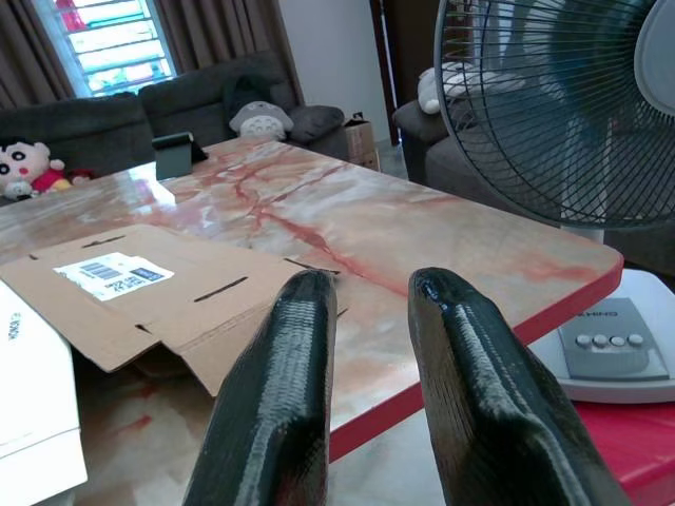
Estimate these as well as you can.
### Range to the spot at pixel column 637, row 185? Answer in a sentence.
It's about 38.1 cm away.

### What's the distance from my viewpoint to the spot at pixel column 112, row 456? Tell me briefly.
About 20.4 cm.

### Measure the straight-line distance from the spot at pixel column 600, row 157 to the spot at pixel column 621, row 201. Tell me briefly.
Close to 5.0 cm.

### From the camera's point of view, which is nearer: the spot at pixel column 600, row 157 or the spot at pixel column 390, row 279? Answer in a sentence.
The spot at pixel column 390, row 279 is nearer the lens.

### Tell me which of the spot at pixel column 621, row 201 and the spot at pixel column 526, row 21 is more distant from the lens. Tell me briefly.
The spot at pixel column 621, row 201, by depth.

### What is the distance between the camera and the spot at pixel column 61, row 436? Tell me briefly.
17.9 cm from the camera.

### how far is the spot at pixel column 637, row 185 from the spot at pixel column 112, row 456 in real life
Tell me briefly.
Around 44.2 cm, point to point.

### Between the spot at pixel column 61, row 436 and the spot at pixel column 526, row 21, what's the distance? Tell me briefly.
Straight line: 40.6 cm.

